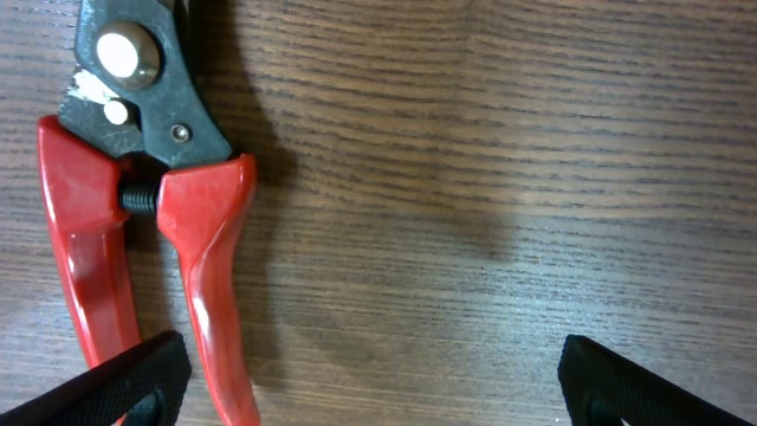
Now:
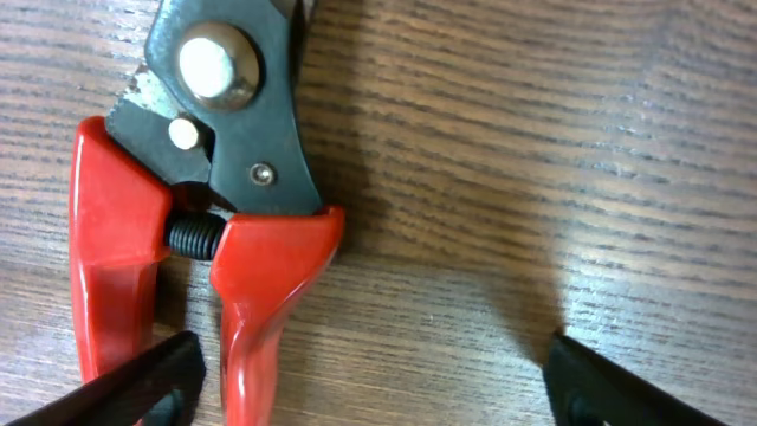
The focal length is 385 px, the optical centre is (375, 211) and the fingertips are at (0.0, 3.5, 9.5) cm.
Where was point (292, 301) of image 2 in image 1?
[226, 232]
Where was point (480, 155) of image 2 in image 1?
[356, 116]
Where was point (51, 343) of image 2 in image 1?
[31, 316]
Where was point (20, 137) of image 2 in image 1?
out of view
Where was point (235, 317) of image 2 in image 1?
[183, 253]
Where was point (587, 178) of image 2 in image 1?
[443, 127]
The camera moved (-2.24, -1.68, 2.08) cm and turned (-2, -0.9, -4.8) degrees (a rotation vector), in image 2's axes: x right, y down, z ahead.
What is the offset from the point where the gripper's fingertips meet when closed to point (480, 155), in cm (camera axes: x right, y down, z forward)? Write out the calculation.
In image 1: (356, 116)
Lens distortion: small
With the camera's turn undone = (356, 116) rotated by (2, 0.9, 4.8) degrees = (371, 101)
Parallax in x = 371 − 480 = -109 px
Pixels from centre = 371 − 375 = -4 px
Depth = (focal length × move right − pixels from centre × move ahead) / parallax = (385 × (-2.24) − (-4) × 2.08) / (-109) = (-862.4 − (-8.32)) / (-109) = -854.08 / (-109) = 7.8 cm
Right of the camera = (x − centre x) × depth / focal length = (480 − 375) × 7.8 / 385 = 2.1 cm
Down from the camera = (y − centre y) × depth / focal length = (155 − 211) × 7.8 / 385 = -1.1 cm
Offset = (right, down, depth) − fingertips = (2.1, -1.1, 7.8) − (0.0, 3.5, 9.5) = (2.1, -4.6, -1.7) cm
Between the fingers? no
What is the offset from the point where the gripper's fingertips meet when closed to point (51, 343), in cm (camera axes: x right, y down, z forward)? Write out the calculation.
In image 1: (31, 316)
Lens distortion: small
With the camera's turn undone = (31, 316) rotated by (2, 0.9, 4.8) degrees = (37, 272)
Parallax in y = 272 − 343 = -71 px
Pixels from centre = 272 − 211 = 61 px
Depth = (focal length × move down − pixels from centre × move ahead) / parallax = (385 × (-1.68) − 61 × 2.08) / (-71) = (-646.8 − 126.88) / (-71) = -773.68 / (-71) = 10.9 cm
Right of the camera = (x − centre x) × depth / focal length = (51 − 375) × 10.9 / 385 = -9.2 cm
Down from the camera = (y − centre y) × depth / focal length = (343 − 211) × 10.9 / 385 = 3.7 cm
Offset = (right, down, depth) − fingertips = (-9.2, 3.7, 10.9) − (0.0, 3.5, 9.5) = (-9.2, 0.2, 1.4) cm
Between the fingers? no
